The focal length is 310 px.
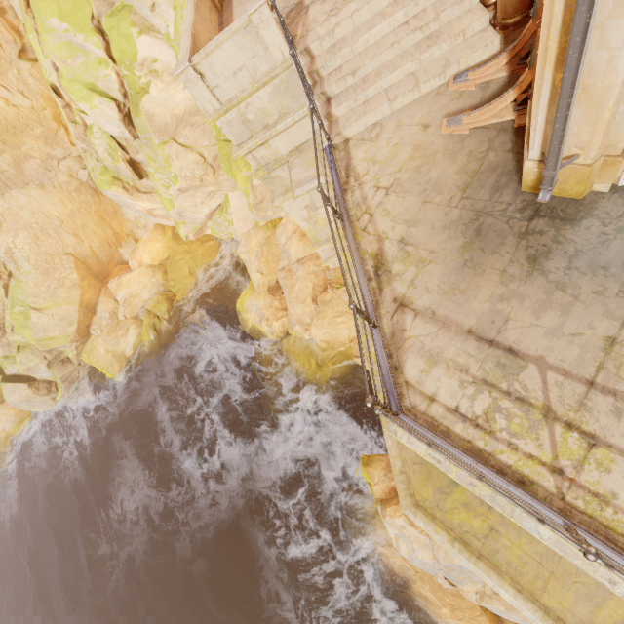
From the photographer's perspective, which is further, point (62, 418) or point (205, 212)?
point (62, 418)

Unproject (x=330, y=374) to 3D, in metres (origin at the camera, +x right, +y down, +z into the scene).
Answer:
(0.79, 2.76, 13.70)

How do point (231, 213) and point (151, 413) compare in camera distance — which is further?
point (151, 413)

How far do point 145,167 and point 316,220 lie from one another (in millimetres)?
11758

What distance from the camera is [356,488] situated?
1239 cm

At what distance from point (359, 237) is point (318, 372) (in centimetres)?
923

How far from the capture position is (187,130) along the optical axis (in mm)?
14188

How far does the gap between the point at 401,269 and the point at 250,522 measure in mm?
14174

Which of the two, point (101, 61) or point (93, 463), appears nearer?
point (101, 61)

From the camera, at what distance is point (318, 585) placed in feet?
38.9

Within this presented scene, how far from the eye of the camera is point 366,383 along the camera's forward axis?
142 inches

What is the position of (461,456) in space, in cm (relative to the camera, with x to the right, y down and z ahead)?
(176, 171, 368)

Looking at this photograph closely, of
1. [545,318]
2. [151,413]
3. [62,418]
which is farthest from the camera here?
[62,418]

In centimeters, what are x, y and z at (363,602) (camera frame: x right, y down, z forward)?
(181, 1025, 1102)

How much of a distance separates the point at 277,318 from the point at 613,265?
13013 millimetres

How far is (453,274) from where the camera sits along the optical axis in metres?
4.62

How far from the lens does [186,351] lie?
20.1 metres

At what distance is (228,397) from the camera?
17141 millimetres

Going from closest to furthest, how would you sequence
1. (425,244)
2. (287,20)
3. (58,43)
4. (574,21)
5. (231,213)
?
(574,21) → (425,244) → (287,20) → (58,43) → (231,213)

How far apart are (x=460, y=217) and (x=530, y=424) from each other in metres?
3.07

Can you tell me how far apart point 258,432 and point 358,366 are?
20.5ft

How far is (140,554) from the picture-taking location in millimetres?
16156

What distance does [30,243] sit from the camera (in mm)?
17578
